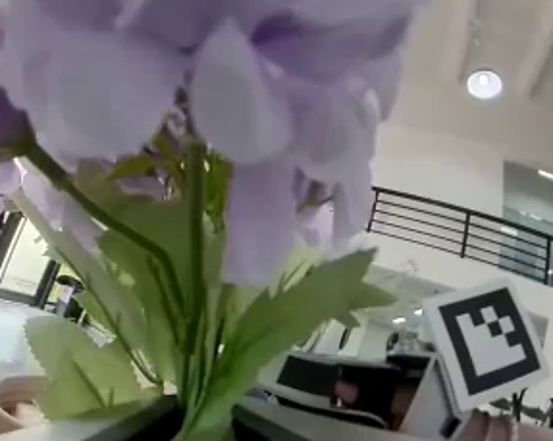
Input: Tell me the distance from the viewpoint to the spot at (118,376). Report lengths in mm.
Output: 87 millimetres
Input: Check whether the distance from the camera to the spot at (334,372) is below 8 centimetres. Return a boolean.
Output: False
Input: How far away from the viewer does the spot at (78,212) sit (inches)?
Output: 3.2 inches
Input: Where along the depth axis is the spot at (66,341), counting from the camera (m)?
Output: 0.084 metres
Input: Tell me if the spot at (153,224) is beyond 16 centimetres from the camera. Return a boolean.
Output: False
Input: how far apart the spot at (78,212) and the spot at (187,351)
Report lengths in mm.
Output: 61 millimetres
